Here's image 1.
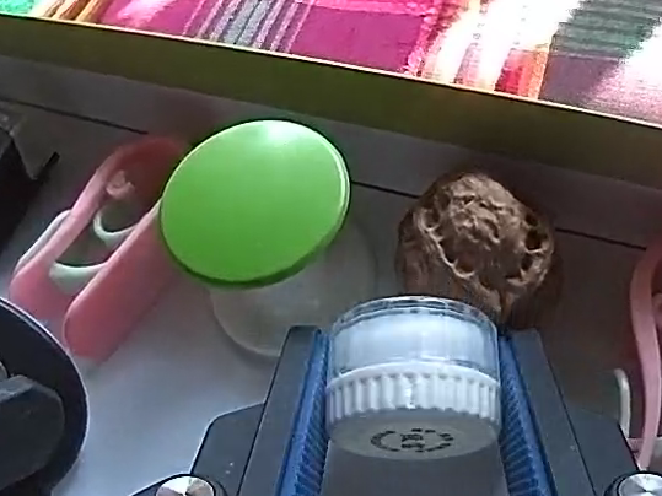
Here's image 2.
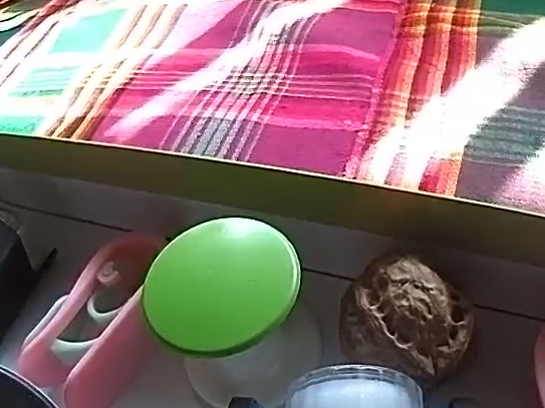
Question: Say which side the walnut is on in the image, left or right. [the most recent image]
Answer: Right

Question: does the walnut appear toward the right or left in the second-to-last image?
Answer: Right

